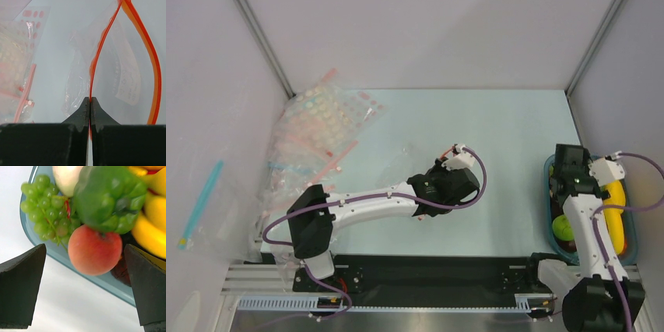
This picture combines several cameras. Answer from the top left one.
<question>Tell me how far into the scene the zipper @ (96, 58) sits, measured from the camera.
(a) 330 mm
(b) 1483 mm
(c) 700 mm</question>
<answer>a</answer>
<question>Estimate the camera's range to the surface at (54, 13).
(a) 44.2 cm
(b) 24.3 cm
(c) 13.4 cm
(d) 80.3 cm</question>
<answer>a</answer>
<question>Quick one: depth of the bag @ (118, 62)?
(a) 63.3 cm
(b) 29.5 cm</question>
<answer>b</answer>
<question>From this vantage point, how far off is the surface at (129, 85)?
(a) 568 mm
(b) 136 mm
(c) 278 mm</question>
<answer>c</answer>
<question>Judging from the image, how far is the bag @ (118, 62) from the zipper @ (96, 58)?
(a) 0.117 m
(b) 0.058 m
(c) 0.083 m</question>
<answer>b</answer>
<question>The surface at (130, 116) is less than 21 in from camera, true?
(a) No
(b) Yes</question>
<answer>b</answer>
